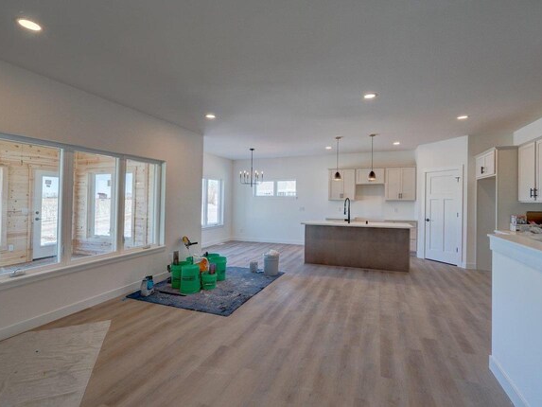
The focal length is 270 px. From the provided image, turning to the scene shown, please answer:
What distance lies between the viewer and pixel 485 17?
194 cm

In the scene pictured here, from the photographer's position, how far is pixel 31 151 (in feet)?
11.0

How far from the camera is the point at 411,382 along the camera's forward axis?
6.80 feet

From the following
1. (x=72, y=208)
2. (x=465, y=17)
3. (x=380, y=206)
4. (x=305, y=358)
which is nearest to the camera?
(x=465, y=17)

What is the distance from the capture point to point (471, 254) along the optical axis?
17.9ft

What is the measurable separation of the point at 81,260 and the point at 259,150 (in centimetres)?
504

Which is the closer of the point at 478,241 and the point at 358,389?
the point at 358,389

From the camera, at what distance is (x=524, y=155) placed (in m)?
4.19

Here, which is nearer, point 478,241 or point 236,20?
point 236,20

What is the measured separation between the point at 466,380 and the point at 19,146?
4989 millimetres

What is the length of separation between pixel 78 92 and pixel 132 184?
1.46m

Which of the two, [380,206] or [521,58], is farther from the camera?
[380,206]

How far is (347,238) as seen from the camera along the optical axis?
574 centimetres

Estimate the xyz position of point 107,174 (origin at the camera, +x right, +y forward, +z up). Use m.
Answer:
(-2.41, 4.12, 0.43)

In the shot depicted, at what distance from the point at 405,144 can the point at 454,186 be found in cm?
148

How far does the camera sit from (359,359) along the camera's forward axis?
2394 mm

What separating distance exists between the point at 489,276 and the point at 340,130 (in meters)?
3.90

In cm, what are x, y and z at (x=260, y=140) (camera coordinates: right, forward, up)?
(-23, 629, 146)

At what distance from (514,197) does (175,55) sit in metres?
5.58

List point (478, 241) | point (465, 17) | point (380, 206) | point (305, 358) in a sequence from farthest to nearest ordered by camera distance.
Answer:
point (380, 206) > point (478, 241) > point (305, 358) > point (465, 17)

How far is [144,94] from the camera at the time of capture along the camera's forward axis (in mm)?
3607

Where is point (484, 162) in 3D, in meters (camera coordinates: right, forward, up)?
(4.08, 4.99, 0.78)

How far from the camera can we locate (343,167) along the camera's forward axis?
795 centimetres
